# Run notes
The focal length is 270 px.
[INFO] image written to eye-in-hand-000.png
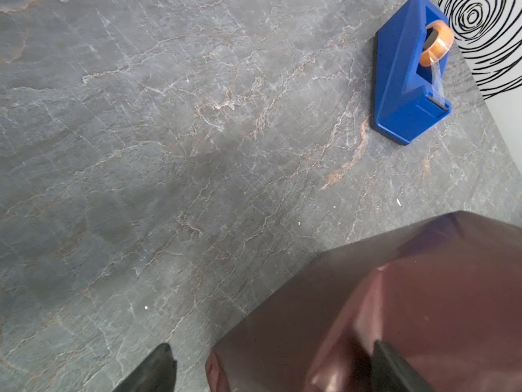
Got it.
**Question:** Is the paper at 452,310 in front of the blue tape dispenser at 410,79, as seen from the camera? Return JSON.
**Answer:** {"result": true}

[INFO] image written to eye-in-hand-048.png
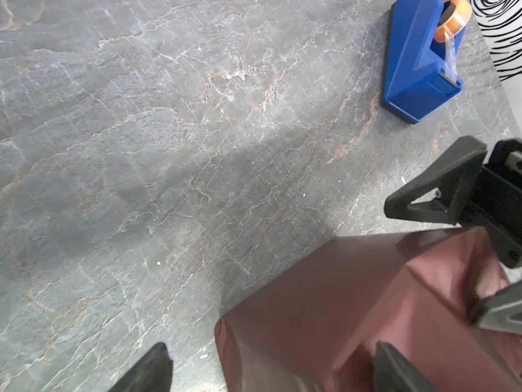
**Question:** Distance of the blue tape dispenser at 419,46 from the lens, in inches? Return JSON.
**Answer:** {"result_in": 11.4}

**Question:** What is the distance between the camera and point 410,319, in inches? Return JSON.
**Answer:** {"result_in": 4.4}

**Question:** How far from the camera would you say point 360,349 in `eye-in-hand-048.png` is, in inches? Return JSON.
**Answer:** {"result_in": 4.0}

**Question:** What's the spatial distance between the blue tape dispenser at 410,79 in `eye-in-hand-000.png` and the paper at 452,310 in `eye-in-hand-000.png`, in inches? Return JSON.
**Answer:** {"result_in": 10.8}

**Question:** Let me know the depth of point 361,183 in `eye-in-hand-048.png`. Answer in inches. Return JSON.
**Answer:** {"result_in": 11.3}

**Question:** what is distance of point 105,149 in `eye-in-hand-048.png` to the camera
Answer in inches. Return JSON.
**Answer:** {"result_in": 7.7}

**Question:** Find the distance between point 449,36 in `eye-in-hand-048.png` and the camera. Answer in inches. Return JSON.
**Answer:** {"result_in": 11.6}

